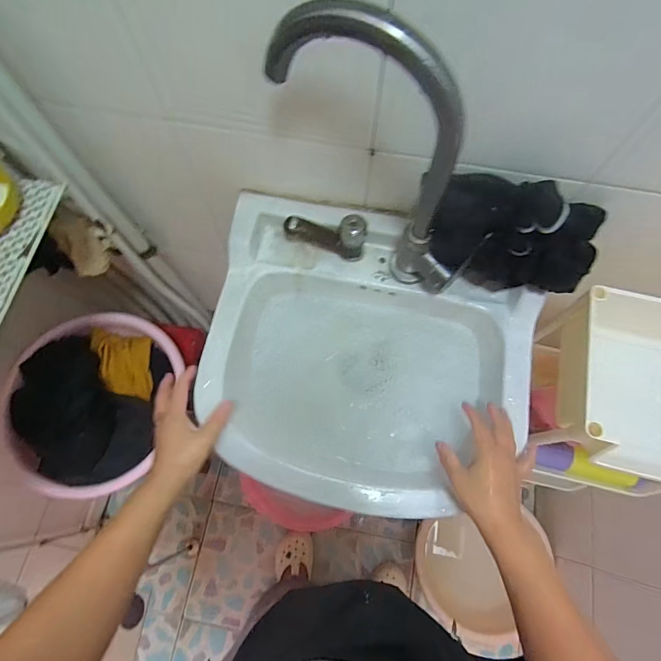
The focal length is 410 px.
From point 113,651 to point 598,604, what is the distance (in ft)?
4.129

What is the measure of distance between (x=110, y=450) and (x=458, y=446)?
2.009ft

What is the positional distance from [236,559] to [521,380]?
1071mm

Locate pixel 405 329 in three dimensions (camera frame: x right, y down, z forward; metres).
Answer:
(0.111, -0.001, 0.610)

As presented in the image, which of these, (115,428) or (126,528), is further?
(115,428)

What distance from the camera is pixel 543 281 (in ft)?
1.733

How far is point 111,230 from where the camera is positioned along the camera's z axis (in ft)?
2.062

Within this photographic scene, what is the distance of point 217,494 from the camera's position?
4.223 ft

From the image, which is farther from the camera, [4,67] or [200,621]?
[200,621]

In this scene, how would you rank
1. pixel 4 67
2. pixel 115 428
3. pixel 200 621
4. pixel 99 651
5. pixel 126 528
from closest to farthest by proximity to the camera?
pixel 99 651
pixel 126 528
pixel 4 67
pixel 115 428
pixel 200 621

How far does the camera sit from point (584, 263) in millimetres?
540

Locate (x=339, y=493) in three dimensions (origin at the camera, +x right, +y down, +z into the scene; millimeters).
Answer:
(13, 211, 530)

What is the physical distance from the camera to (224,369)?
1.807 feet

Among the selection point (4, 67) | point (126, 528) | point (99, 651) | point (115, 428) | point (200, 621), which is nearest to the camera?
point (99, 651)

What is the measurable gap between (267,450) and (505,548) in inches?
11.68

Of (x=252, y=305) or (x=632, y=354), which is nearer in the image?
(x=252, y=305)

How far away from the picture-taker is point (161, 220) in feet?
2.401

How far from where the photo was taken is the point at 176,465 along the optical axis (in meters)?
0.447

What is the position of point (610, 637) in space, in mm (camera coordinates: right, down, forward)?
(581, 638, 846)

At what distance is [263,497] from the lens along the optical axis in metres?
1.131

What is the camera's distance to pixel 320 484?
0.533 meters

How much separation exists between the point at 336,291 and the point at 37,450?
634mm

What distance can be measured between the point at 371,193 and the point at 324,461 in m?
0.371
